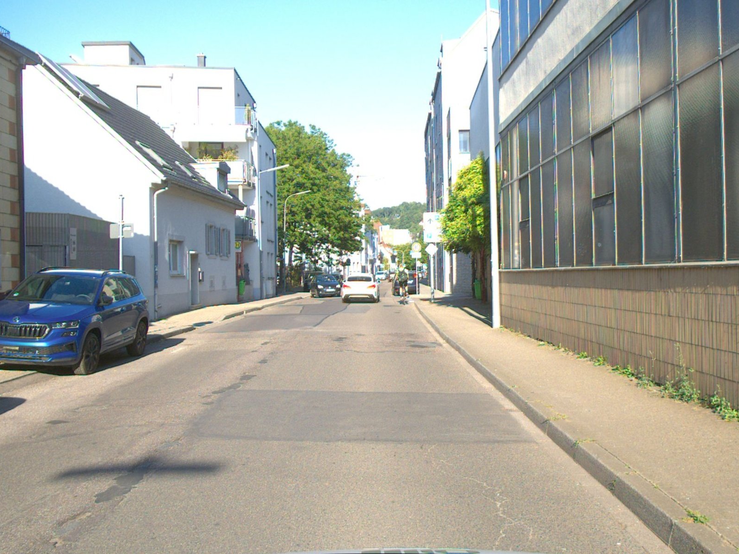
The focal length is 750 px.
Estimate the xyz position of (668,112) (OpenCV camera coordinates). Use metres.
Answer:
(3.51, -1.84, 8.69)

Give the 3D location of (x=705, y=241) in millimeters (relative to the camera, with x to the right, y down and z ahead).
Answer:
(3528, -355, 7778)

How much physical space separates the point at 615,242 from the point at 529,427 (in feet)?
13.2

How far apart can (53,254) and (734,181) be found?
669 inches

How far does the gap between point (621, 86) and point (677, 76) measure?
6.34ft

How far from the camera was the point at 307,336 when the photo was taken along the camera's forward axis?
18441 millimetres

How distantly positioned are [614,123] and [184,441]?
6.98m

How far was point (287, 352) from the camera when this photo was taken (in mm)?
14860

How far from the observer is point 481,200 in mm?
24897

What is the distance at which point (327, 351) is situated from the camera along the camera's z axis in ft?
48.4

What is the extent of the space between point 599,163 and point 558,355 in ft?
10.1

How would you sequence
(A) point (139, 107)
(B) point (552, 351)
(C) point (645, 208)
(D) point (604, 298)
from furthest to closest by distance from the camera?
(A) point (139, 107)
(B) point (552, 351)
(D) point (604, 298)
(C) point (645, 208)

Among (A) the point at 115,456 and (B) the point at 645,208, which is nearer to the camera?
(A) the point at 115,456

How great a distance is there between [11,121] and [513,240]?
37.3 feet

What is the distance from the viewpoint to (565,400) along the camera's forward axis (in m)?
8.60

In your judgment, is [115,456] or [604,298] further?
[604,298]

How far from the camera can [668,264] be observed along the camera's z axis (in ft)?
28.6

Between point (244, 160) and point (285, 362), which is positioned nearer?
point (285, 362)

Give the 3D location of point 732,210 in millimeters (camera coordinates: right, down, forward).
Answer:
(3564, -618, 7253)

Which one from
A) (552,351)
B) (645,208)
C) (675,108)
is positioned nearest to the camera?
(675,108)

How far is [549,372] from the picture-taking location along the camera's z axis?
411 inches

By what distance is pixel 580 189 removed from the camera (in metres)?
12.1

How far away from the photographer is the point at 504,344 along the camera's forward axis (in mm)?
14453
